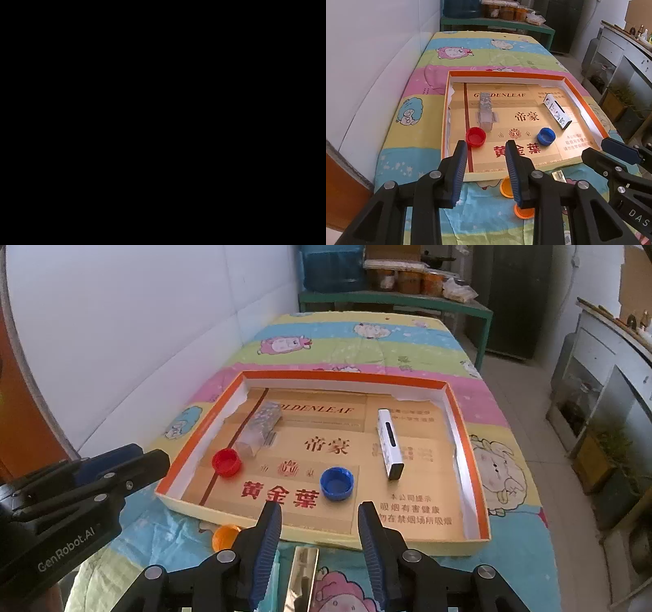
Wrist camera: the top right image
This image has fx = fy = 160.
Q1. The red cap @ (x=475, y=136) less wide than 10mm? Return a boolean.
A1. false

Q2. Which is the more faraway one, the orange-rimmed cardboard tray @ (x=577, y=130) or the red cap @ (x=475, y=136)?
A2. the orange-rimmed cardboard tray

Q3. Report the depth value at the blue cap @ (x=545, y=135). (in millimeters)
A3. 254mm

